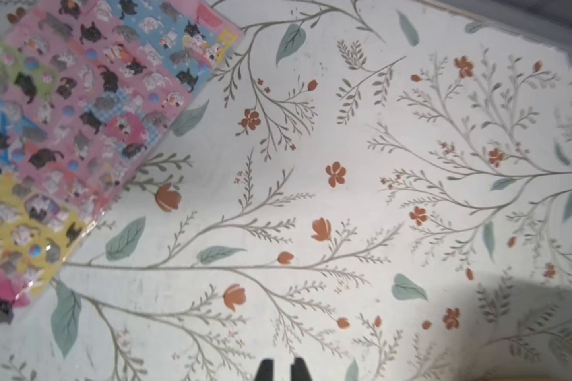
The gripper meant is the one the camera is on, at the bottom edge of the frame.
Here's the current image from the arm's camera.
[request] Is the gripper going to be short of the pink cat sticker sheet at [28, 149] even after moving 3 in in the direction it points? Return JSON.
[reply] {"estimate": true}
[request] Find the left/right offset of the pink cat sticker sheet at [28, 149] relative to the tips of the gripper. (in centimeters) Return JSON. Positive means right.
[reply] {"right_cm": -14.7}
